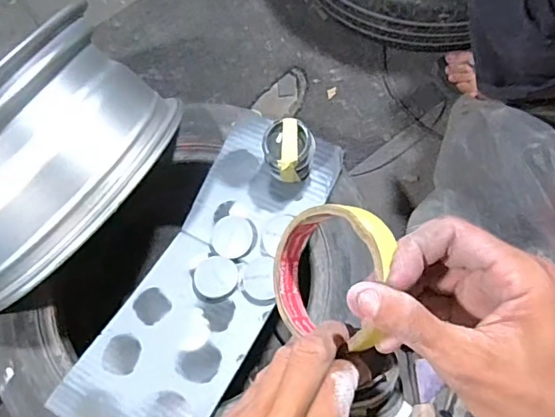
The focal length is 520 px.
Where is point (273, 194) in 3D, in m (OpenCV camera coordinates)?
(-0.006, -0.019, 0.714)

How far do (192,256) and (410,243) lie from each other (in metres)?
0.478

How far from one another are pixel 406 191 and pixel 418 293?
606 mm

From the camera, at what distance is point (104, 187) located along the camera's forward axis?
0.591 m

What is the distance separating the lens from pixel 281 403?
0.260 metres

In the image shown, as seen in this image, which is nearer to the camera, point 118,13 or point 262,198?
point 262,198

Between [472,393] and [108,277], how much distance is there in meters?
0.729

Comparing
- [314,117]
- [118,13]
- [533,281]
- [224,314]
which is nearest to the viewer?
[533,281]

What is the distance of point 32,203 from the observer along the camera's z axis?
0.571m

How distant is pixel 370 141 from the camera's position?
930mm

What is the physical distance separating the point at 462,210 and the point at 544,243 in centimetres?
11.4

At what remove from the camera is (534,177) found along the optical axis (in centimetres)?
74.9

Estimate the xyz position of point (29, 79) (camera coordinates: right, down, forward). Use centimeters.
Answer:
(-28.1, -14.6, 57.7)

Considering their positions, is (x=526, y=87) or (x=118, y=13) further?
(x=118, y=13)

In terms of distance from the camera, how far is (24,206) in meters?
0.570

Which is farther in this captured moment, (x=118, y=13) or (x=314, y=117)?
(x=118, y=13)

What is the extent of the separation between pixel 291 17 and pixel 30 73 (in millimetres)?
603

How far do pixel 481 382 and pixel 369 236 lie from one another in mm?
88

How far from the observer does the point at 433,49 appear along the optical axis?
3.151ft

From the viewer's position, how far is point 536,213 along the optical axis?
74.4 centimetres

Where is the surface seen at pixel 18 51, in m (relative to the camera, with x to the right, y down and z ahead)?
(-0.285, -0.172, 0.560)

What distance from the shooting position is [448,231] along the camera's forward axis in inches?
10.67

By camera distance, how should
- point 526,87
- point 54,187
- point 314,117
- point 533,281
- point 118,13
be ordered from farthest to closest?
point 118,13
point 314,117
point 526,87
point 54,187
point 533,281
